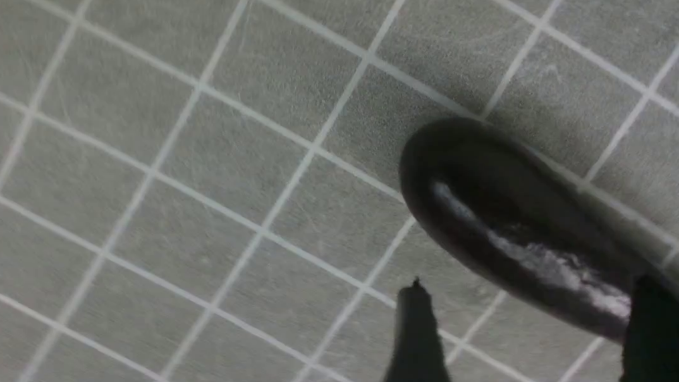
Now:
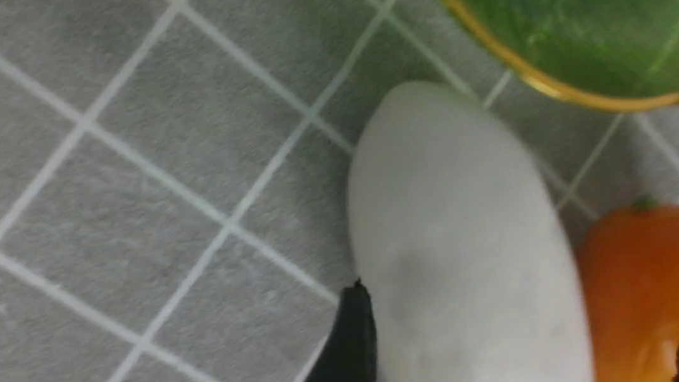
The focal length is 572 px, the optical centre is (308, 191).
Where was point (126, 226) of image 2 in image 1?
[635, 4]
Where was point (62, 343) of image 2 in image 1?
[587, 94]
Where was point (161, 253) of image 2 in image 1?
[659, 25]
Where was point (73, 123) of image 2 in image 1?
out of view
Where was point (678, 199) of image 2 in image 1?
out of view
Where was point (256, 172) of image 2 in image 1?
out of view
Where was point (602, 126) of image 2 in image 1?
out of view
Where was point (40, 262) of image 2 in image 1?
[575, 34]
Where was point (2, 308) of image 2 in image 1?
[549, 68]
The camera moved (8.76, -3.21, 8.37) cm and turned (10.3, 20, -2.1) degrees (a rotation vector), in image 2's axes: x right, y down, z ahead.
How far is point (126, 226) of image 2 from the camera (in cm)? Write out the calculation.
In image 1: (635, 4)
Lens distortion: small
Corrected for the turn = (635, 4) rotated by (-10.3, -20, 2.1) degrees = (403, 135)
Parallax in x = 403 - 126 = 277 px
Pixels from centre = 403 - 308 = 95 px
Depth = (focal length · move right - pixels from centre · move ahead) / parallax = (572 · 8.76 - 95 · 8.37) / 277 = (5010.72 - 795.15) / 277 = 4215.57 / 277 = 15.2 cm
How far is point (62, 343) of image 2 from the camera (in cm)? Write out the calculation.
In image 1: (587, 94)
Lens distortion: small
Corrected for the turn = (587, 94) rotated by (-10.3, -20, 2.1) degrees = (367, 209)
Parallax in x = 367 - 62 = 305 px
Pixels from centre = 367 - 308 = 59 px
Depth = (focal length · move right - pixels from centre · move ahead) / parallax = (572 · 8.76 - 59 · 8.37) / 305 = (5010.72 - 493.83) / 305 = 4516.89 / 305 = 14.8 cm
